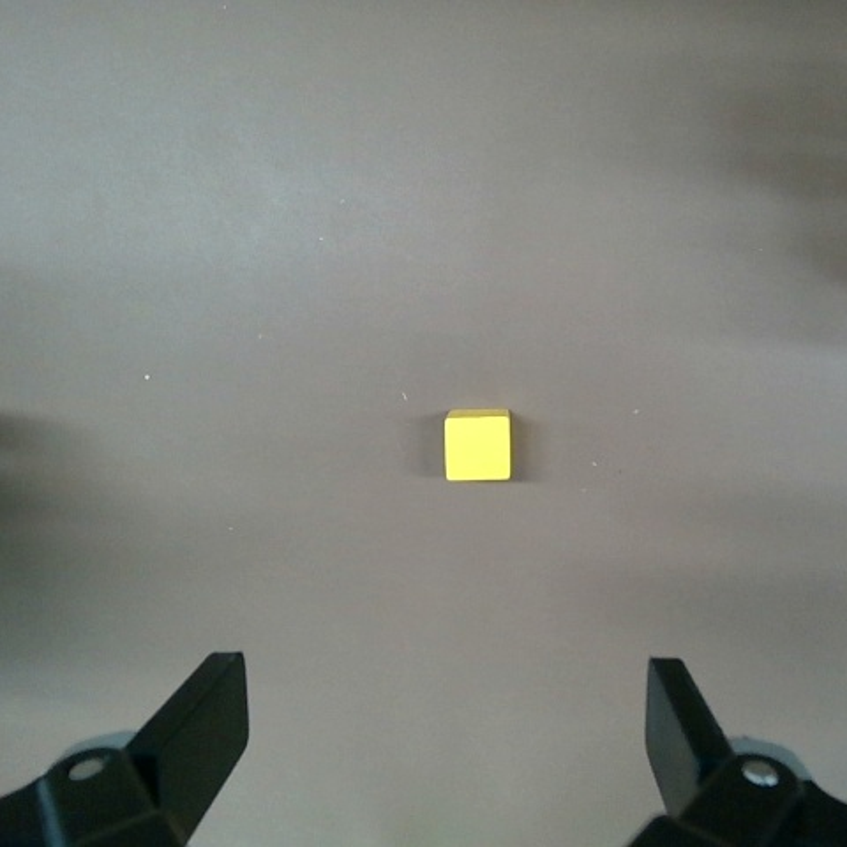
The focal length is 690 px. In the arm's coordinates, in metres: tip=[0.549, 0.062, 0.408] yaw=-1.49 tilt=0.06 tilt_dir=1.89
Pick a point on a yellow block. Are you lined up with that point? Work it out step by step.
Yellow block: at (477, 433)
Spot straight below the gripper: (506, 442)
Error right in the image ≈ -0.022 m
Error up in the image ≈ 0.008 m
Image right, in the arm's axes = (cos(yaw), sin(yaw)) = (cos(-1.49), sin(-1.49)) = (0.081, -0.997)
Image up, in the arm's axes = (-sin(yaw), cos(yaw)) = (0.997, 0.081)
Move = error right * image right + error up * image up = -0.022 * (0.081, -0.997) + 0.008 * (0.997, 0.081) = (0.006, 0.023) m
Goal = tip + move = (0.549, 0.062) + (0.006, 0.023) = (0.555, 0.085) m
Distance to move = sqrt(0.006^2 + 0.023^2) = 0.024 m
Lined up (within 0.02 m)? 0.024 >= 0.02, so no
